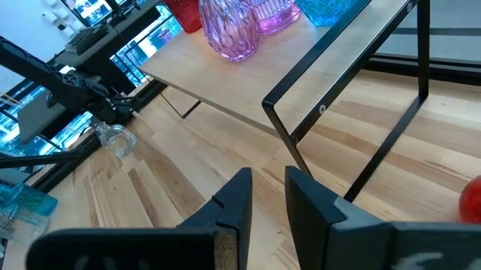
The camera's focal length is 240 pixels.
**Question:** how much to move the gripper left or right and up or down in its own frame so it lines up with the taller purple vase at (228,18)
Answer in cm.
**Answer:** left by 2.8, up by 8.0

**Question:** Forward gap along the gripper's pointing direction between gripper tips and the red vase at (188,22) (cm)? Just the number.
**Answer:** 38.9

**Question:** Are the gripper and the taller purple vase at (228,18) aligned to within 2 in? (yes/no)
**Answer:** no

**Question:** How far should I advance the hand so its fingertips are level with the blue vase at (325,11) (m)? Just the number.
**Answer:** 0.159

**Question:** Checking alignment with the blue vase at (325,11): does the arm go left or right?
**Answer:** right

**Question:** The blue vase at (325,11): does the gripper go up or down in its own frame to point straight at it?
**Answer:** up

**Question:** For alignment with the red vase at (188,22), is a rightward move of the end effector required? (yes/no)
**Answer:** no

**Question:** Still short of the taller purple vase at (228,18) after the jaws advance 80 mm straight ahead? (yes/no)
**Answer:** yes

